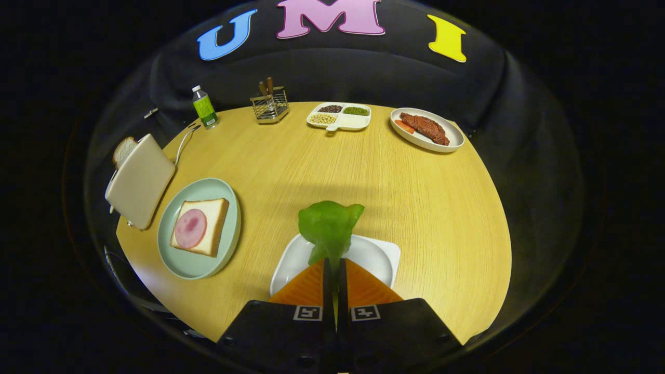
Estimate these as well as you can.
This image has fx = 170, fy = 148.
What's the range from the camera to the tray at pixel column 379, row 254, in metres? Just the number.
0.186
Depth to the spot at column 225, row 102, please. Give it in metres. Just the number.
0.540
From this vantage point, how far off is the spot at column 235, row 134, in metres? Just the number.
0.400
In the actual world, the tray at pixel column 379, row 254 is how far from the spot at column 214, row 228, in metres? Just the number.
0.227
Tell me how far into the scene the bread at pixel column 213, row 224 sits, measured from the camera. Give it in metres. Just the number.
0.196
Figure out whether the spot at column 367, row 284 or the spot at column 214, row 228 is nearer the camera.
spot at column 367, row 284
From the camera's point of view, is the spot at column 234, row 171 or the spot at column 198, row 194 farther away?
spot at column 234, row 171
Guess how far the spot at column 226, row 155 is from the lens. Give it in metres. Just the number.
0.339
